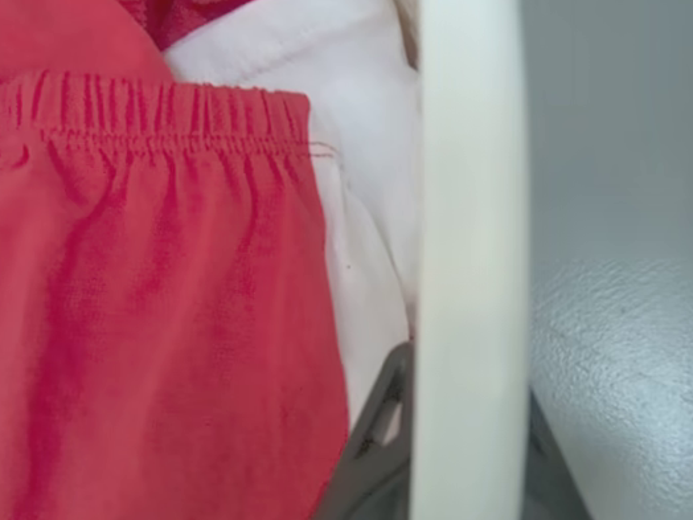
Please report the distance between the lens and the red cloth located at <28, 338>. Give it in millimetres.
147 mm

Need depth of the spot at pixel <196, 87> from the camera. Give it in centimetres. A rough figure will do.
16 cm

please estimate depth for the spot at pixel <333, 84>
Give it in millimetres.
168 mm

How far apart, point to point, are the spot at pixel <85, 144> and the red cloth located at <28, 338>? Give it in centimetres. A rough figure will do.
4 cm

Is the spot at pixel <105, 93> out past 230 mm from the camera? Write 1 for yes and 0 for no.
0

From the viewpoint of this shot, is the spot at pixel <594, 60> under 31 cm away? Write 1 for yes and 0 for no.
1

